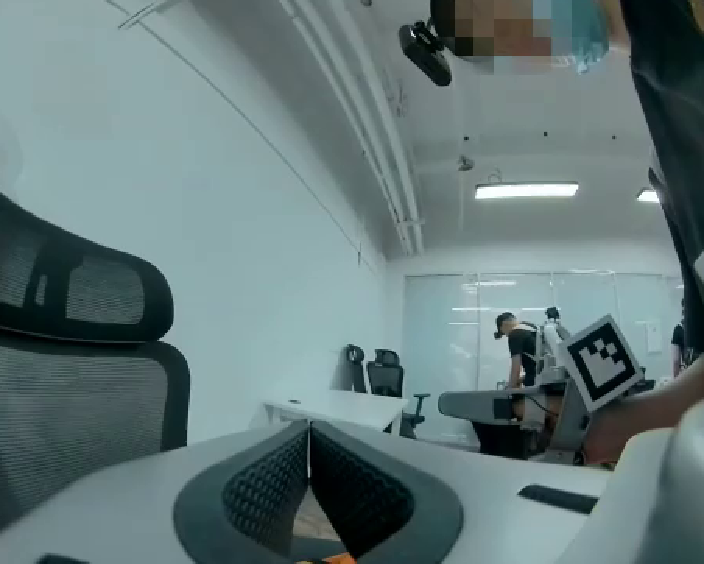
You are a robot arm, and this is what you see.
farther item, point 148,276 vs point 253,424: Point 253,424.
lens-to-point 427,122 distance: 9.3ft.
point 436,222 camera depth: 13.2ft.
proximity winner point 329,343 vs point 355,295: Point 329,343.
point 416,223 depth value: 10.1ft.
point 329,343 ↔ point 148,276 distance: 5.2ft.
